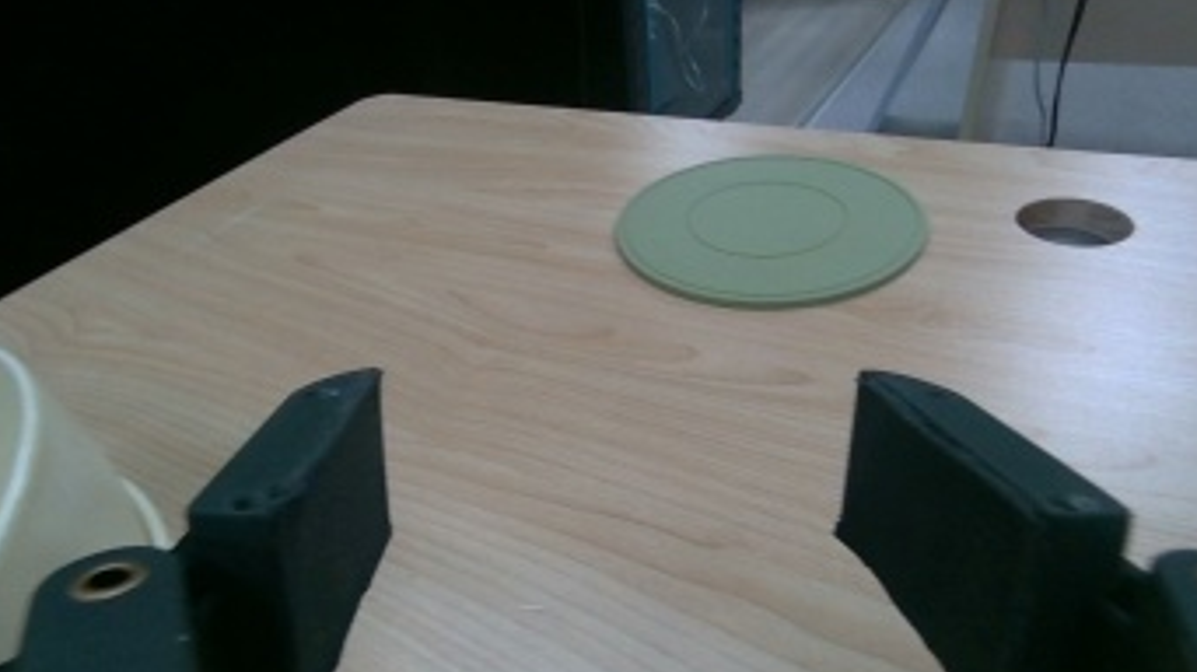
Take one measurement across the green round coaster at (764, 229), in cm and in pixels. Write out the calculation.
Real size ≈ 15.6 cm
Opposite edges: (617, 232), (925, 232)
Size in pixels = 925 − 617 = 308 px
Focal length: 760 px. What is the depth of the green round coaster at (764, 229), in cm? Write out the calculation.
Depth = focal length × real size ÷ size in pixels = 760 × 15.6 ÷ 308 = 38.5 cm
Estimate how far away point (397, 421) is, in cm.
32.8
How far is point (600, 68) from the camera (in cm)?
146.6
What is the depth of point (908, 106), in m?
1.87
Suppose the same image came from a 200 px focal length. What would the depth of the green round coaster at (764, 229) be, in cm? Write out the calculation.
Depth = focal length × real size ÷ size in pixels = 200 × 15.6 ÷ 308 = 10.1 cm
